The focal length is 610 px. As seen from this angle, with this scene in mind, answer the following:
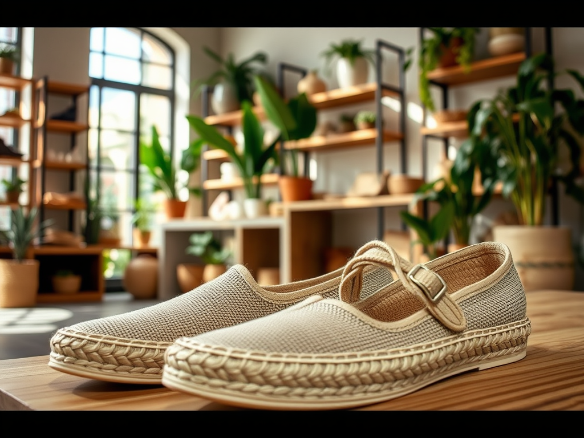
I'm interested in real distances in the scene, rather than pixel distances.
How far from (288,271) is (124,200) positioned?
7.29 ft

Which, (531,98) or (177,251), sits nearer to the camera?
(531,98)

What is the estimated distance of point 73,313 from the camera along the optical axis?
119 inches

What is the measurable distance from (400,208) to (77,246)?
2.14 m

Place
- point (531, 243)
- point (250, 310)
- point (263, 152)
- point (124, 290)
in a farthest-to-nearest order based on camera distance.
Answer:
point (124, 290), point (263, 152), point (531, 243), point (250, 310)

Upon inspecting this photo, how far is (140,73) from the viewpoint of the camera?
5.07m

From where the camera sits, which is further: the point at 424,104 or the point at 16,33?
the point at 16,33

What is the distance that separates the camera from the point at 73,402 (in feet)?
1.57

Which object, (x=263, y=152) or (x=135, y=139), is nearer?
(x=263, y=152)

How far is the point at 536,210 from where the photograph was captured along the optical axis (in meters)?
2.72

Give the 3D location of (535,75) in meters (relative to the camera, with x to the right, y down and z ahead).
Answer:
(1.25, -0.74, 3.11)

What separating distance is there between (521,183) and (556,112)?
2.51 feet

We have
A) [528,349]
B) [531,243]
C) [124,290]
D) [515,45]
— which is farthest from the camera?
[124,290]

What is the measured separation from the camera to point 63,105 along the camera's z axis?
4.47 m

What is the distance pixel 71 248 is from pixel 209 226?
0.91 metres

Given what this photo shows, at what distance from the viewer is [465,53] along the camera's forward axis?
329 centimetres

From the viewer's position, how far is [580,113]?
2672mm

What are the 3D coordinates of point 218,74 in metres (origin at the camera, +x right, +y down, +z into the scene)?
(-0.57, -1.10, 4.65)

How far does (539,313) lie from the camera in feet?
3.96

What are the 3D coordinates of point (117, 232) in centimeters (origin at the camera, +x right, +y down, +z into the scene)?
(-129, 10, 448)

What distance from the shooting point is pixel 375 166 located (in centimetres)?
408

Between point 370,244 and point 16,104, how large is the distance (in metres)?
4.57

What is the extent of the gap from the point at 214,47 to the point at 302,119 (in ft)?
6.94
